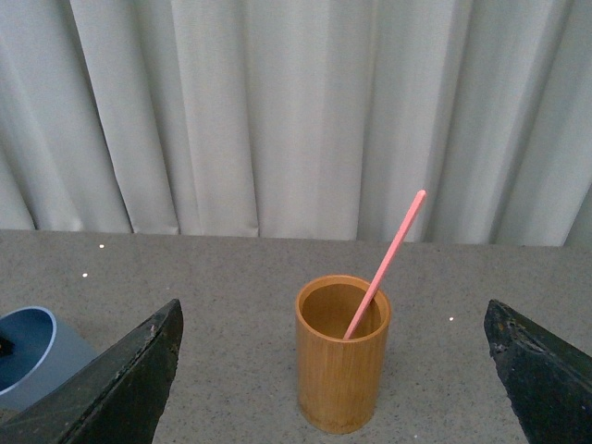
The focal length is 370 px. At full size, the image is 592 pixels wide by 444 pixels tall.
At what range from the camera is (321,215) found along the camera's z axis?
61.0 centimetres

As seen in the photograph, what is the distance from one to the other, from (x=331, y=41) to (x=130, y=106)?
0.963 ft

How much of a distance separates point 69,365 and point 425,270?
1.537ft

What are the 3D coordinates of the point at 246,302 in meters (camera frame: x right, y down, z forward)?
(-0.068, 0.105, 0.503)

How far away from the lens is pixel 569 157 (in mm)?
555

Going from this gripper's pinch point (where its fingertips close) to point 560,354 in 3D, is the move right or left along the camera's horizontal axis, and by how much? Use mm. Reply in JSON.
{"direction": "right", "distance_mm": 47}

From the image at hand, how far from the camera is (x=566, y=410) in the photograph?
0.241 feet

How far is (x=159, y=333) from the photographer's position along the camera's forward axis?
84 mm

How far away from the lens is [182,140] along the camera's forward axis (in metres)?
0.575

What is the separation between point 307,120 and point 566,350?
0.492m

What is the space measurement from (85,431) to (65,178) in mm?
658

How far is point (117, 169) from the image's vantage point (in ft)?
1.893

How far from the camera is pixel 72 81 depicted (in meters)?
0.520

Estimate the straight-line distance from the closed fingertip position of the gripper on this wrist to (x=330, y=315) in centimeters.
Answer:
26.8

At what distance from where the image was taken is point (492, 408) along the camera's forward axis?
0.370 m

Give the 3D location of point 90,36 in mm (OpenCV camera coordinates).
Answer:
(-265, -244, 467)

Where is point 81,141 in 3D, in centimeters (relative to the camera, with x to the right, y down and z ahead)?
(-33.1, -13.2, 56.3)

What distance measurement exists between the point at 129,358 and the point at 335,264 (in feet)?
1.672

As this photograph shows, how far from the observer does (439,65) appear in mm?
489

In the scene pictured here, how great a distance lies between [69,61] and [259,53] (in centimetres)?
26.4

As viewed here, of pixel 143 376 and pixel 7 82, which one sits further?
pixel 7 82

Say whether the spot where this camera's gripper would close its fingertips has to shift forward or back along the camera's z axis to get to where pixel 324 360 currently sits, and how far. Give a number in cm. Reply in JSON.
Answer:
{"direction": "forward", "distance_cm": 19.8}

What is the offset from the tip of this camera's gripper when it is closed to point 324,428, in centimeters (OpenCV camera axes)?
(1.9, 17.0, 24.8)

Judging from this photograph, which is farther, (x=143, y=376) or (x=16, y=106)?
(x=16, y=106)

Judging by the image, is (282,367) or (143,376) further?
(282,367)

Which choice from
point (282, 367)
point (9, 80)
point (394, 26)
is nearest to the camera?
point (282, 367)

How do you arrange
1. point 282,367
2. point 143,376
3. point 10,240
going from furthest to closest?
point 10,240, point 282,367, point 143,376
